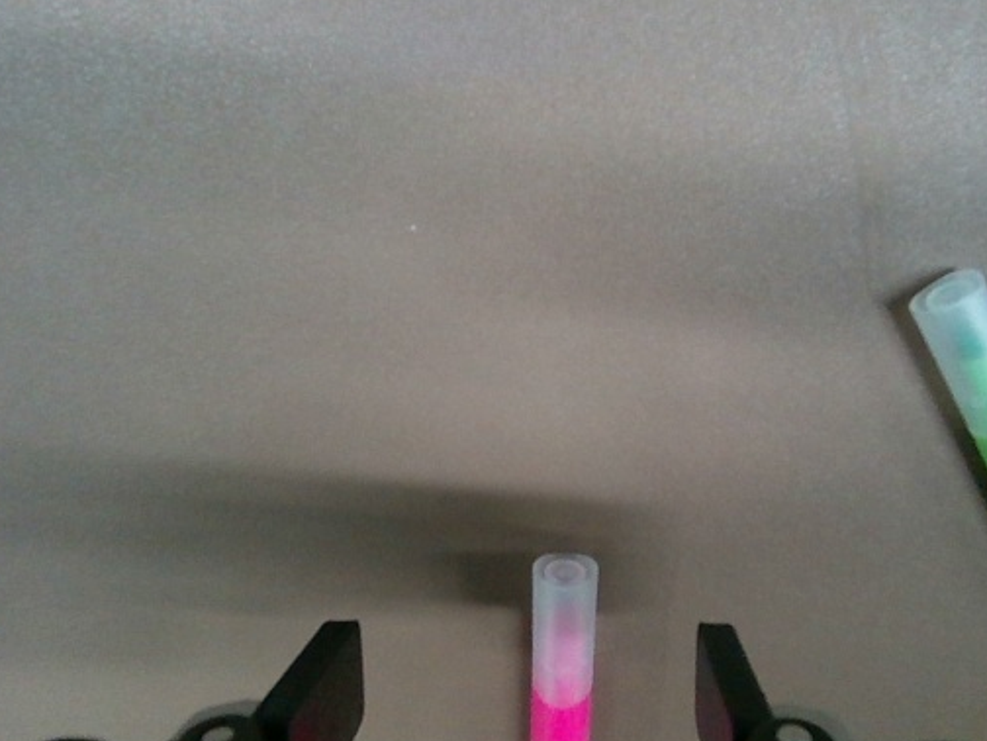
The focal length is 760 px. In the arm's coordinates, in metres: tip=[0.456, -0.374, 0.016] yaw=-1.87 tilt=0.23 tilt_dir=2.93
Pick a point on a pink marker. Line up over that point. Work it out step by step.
Pink marker: at (563, 610)
Spot straight below the gripper: (531, 625)
Offset right in the image ≈ 0.008 m
Offset up in the image ≈ 0.006 m
Image right, in the arm's axes = (cos(yaw), sin(yaw)) = (cos(-1.87), sin(-1.87)) = (-0.295, -0.956)
Image up, in the arm's axes = (-sin(yaw), cos(yaw)) = (0.956, -0.295)
Move = offset right × image right + offset up × image up = 0.008 × (-0.295, -0.956) + 0.006 × (0.956, -0.295) = (0.003, -0.009) m
Goal = tip + move = (0.456, -0.374) + (0.003, -0.009) = (0.459, -0.383) m
Distance to move = √(0.003² + (-0.009)²) = 0.009 m
Lined up to begin with (within 0.02 m)? 0.009 < 0.02, so yes
